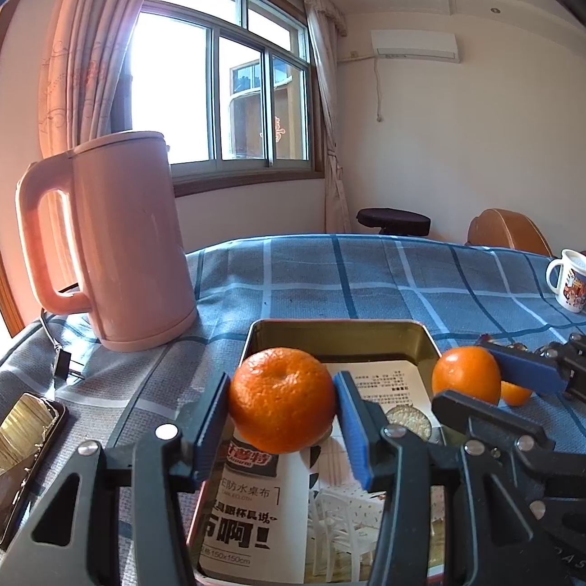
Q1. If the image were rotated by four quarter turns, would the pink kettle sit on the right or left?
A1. left

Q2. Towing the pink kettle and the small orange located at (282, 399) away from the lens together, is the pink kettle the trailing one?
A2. no

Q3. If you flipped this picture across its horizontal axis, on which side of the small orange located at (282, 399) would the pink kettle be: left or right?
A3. left

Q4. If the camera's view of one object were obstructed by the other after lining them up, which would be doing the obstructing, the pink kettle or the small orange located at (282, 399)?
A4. the small orange

